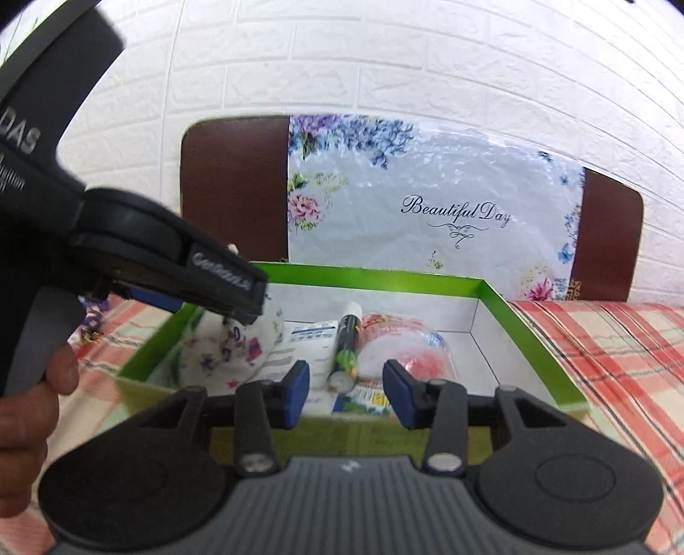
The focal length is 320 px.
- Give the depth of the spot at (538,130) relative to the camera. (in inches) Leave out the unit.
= 14.7
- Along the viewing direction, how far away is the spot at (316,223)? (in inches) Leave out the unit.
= 15.4
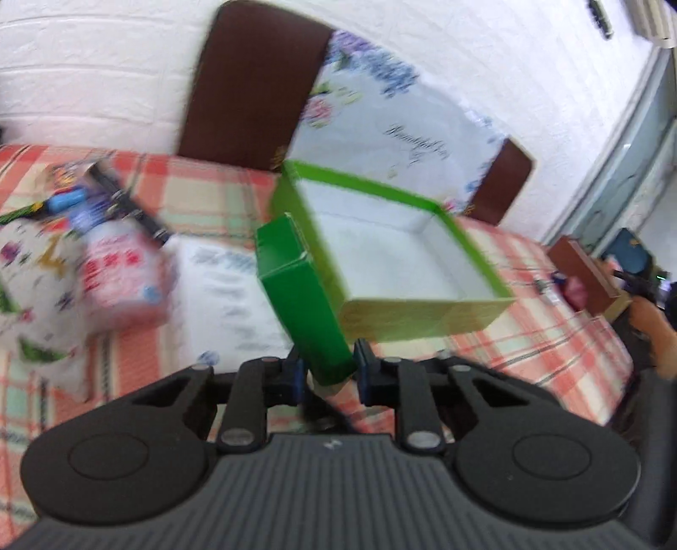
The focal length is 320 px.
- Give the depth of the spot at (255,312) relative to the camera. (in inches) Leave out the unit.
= 8.5
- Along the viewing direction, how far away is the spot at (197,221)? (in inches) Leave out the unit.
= 12.4
